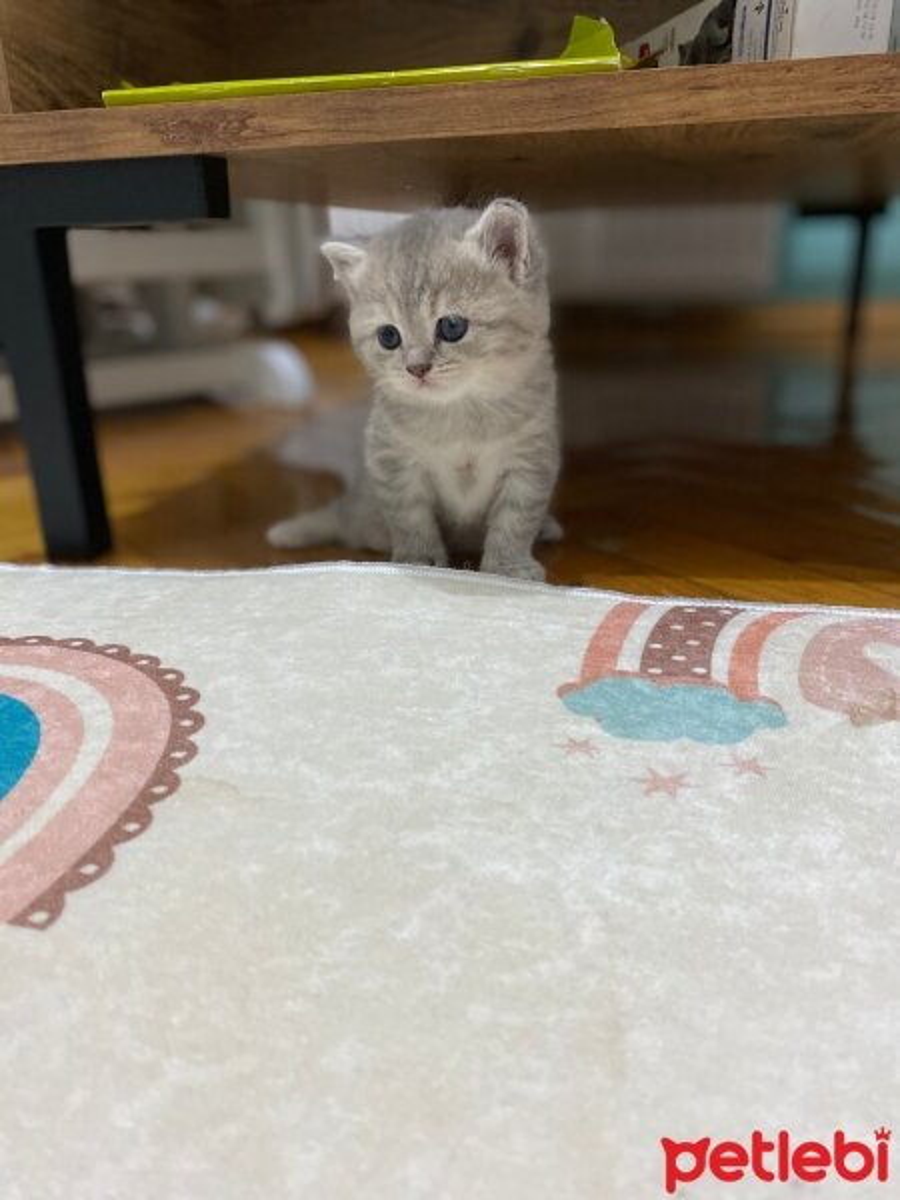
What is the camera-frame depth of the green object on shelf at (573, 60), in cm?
28.8
